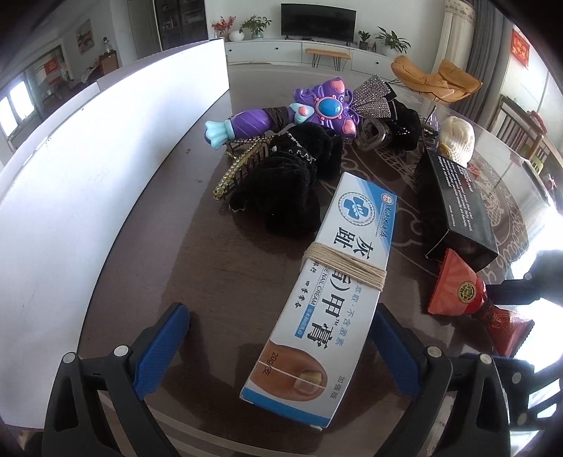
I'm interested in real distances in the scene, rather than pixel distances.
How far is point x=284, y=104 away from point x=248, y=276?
Roughly 25.0 cm in a straight line.

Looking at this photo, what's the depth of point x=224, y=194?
14.8 cm or so.

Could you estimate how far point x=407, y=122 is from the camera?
About 17.3 cm.

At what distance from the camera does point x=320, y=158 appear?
It's about 14.8 cm away.

